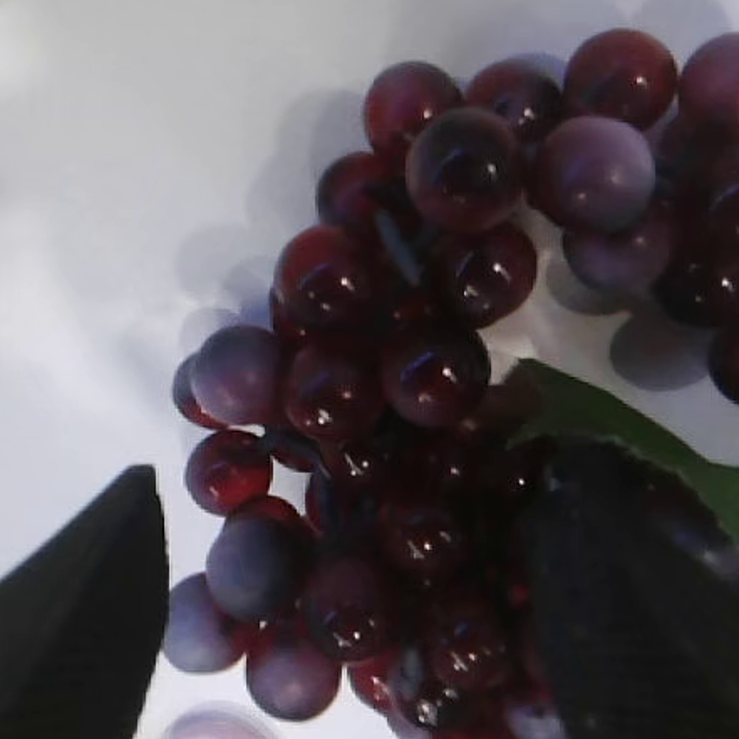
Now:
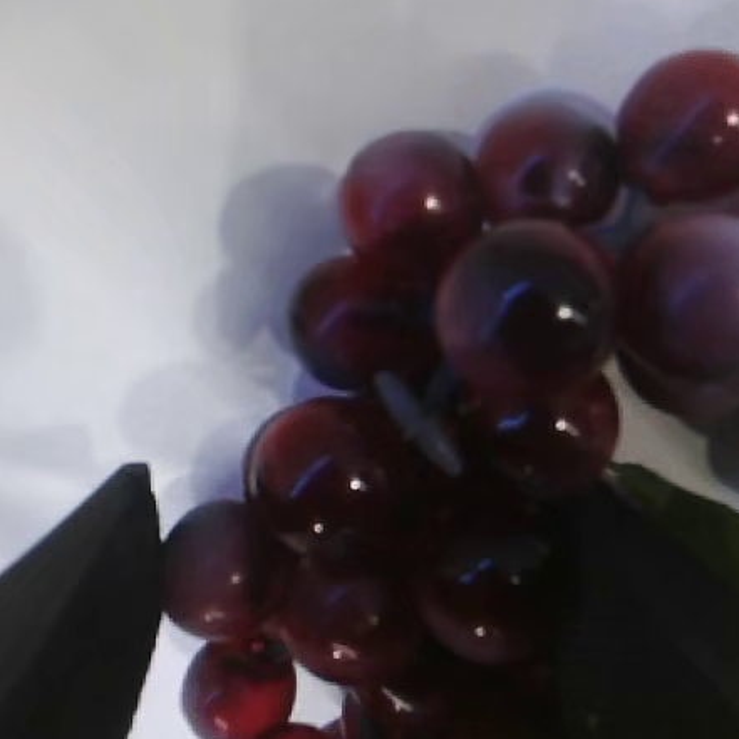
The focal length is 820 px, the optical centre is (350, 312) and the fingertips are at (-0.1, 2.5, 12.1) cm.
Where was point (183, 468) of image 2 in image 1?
[224, 302]
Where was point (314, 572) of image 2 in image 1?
[307, 360]
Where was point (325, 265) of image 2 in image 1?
[350, 156]
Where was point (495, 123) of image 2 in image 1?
[483, 70]
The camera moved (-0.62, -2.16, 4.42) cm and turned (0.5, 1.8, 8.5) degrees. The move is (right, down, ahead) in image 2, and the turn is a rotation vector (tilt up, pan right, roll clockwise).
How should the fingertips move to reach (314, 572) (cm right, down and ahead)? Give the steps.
Same point in image 1: (307, 360)
Lens distortion: small
With the camera's turn undone = (307, 360) rotated by (-0.5, -1.8, -8.5) degrees = (289, 375)
Shift in y = 375 - 572 = -197 px
Pixels from centre = 375 - 312 = 63 px
Depth = (focal length * move down - pixels from centre * move ahead) / shift = (820 * (-2.16) - 63 * 4.42) / (-197) = (-1771.2 - 278.46) / (-197) = -2049.66 / (-197) = 10.4 cm
Right of the camera = (x - centre x) * depth / focal length = (314 - 350) * 10.4 / 820 = -0.5 cm
Down from the camera = (y - centre y) * depth / focal length = (572 - 312) * 10.4 / 820 = 3.3 cm
Offset = (right, down, depth) - fingertips = (-0.5, 3.3, 10.4) - (-0.1, 2.5, 12.1) = (-0.4, 0.8, -1.7) cm
Would the fingertips close on that exact spot? yes
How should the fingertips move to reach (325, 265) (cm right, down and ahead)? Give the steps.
Same point in image 1: (350, 156)
Lens distortion: small
With the camera's turn undone = (350, 156) rotated by (-0.5, -1.8, -8.5) degrees = (302, 167)
Shift in y = 167 - 265 = -98 px
Pixels from centre = 167 - 312 = -145 px
Depth = (focal length * move down - pixels from centre * move ahead) / shift = (820 * (-2.16) - (-145) * 4.42) / (-98) = (-1771.2 - (-640.9)) / (-98) = -1130.3 / (-98) = 11.5 cm
Right of the camera = (x - centre x) * depth / focal length = (325 - 350) * 11.5 / 820 = -0.4 cm
Down from the camera = (y - centre y) * depth / focal length = (265 - 312) * 11.5 / 820 = -0.7 cm
Offset = (right, down, depth) - fingertips = (-0.4, -0.7, 11.5) - (-0.1, 2.5, 12.1) = (-0.3, -3.2, -0.6) cm
Would the fingertips close on that exact spot? no
